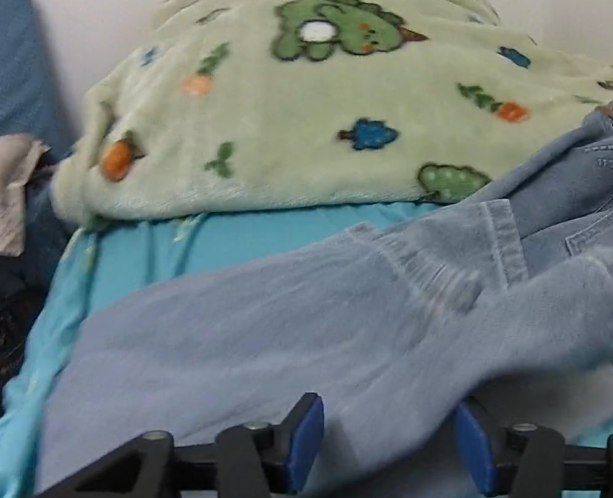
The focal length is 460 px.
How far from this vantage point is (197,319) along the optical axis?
0.831 ft

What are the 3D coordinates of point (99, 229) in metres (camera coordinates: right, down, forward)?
(-0.260, -0.030, 0.531)

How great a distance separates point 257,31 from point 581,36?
789mm

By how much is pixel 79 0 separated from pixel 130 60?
1.379 feet

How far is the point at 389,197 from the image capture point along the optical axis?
43.4 centimetres

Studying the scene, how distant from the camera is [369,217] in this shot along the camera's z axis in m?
0.428

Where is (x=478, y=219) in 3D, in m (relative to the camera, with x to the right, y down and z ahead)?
(0.109, -0.020, 0.279)

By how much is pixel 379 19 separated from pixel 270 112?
0.205m

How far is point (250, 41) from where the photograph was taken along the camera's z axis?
0.526m

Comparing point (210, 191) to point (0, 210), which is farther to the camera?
point (0, 210)

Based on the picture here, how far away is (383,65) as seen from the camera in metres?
0.491

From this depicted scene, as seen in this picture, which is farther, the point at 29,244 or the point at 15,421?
the point at 29,244

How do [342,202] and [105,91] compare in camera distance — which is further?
[105,91]

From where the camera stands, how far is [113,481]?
0.081 metres

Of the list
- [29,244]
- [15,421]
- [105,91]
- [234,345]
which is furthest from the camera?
[29,244]

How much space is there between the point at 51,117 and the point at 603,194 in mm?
1058

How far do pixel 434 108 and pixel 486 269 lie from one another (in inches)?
10.32

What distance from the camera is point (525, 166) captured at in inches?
12.66

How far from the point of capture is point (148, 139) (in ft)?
1.657

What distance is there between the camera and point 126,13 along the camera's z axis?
2.925 feet

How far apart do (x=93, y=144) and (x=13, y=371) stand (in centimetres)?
38.0

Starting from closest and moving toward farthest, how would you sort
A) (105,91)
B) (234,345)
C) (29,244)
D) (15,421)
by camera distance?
1. (234,345)
2. (15,421)
3. (105,91)
4. (29,244)

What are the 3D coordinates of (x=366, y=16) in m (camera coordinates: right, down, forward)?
(0.065, -0.304, 0.539)
